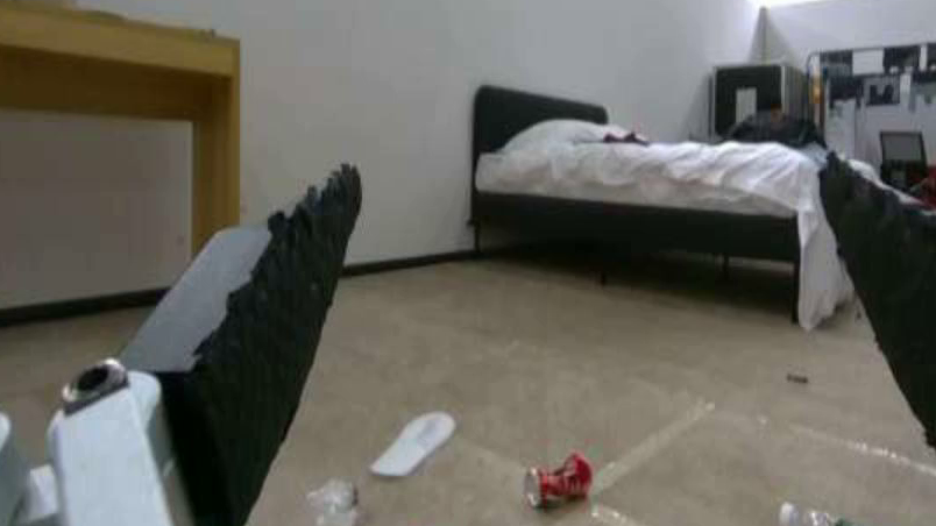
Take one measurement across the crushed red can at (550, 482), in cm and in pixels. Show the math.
Real size ≈ 13.1 cm
Opposite edges: (525, 488), (593, 474)
Apparent size = √((593 - 525)² + (488 - 474)²) = 69 px
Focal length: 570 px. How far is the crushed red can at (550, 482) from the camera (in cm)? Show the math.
Depth = focal length · real size / apparent size = 570 · 13.1 / 69 = 108.2 cm
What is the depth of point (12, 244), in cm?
190.7
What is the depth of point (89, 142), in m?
2.08
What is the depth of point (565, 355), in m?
1.82
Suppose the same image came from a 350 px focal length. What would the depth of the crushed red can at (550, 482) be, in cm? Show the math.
Depth = focal length · real size / apparent size = 350 · 13.1 / 69 = 66.4 cm
